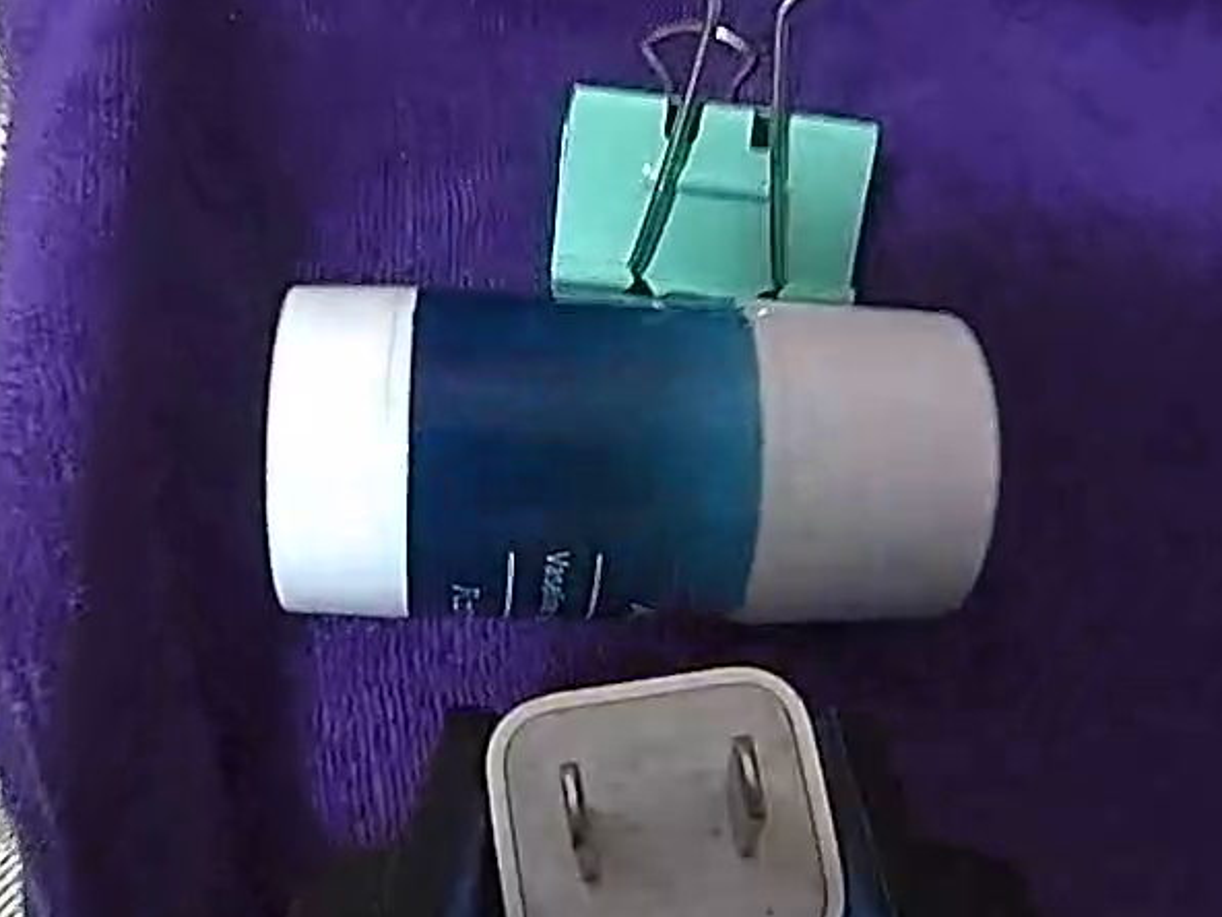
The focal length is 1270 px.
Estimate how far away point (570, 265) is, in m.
0.165
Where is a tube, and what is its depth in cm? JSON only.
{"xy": [630, 453], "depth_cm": 12.3}
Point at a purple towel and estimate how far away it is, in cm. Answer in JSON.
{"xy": [1194, 480], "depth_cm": 17.2}
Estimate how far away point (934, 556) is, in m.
0.130
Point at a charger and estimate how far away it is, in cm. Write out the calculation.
Location: (671, 835)
Edge pixels: (498, 867), (830, 811)
Apparent size = sqrt((830 - 498)^2 + (867 - 811)^2) = 337 px
True size ≈ 2.7 cm
Distance = focal length * true size / apparent size = 1270 * 2.7 / 337 = 10.2 cm
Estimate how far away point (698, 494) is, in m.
0.124
